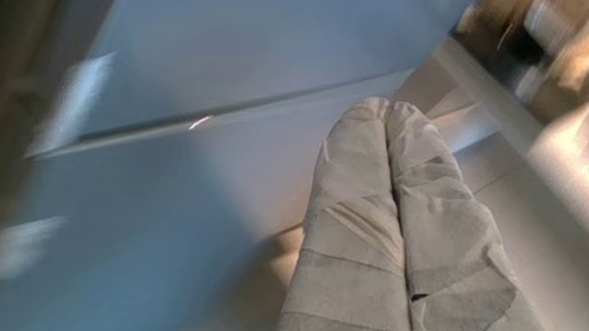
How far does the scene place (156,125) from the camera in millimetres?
570

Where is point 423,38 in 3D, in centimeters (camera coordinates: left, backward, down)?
(-17.9, -86.4, -18.0)

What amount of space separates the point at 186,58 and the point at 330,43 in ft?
0.679

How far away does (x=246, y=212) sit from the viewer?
2.919 ft

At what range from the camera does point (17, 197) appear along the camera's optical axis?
531 mm

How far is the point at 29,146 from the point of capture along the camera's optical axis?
1.692ft

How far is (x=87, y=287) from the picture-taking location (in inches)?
28.23

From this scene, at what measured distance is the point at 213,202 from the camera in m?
0.780

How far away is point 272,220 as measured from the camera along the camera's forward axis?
1.010 m

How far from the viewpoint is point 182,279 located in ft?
2.995

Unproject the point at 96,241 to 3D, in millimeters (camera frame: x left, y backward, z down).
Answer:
(200, -646, 75)

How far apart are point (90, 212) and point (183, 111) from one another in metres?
0.130

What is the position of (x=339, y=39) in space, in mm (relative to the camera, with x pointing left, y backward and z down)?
(-48, -687, -140)

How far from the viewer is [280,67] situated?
25.38 inches
